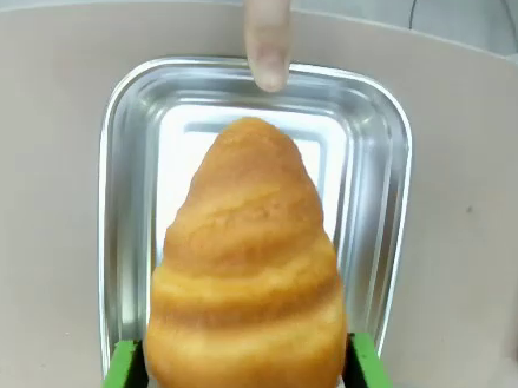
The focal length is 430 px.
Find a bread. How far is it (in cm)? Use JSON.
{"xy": [247, 294], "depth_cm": 11.4}
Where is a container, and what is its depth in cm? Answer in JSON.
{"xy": [375, 183], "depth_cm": 19.2}
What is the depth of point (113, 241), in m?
0.178
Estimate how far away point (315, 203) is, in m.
0.123
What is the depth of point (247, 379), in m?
0.112
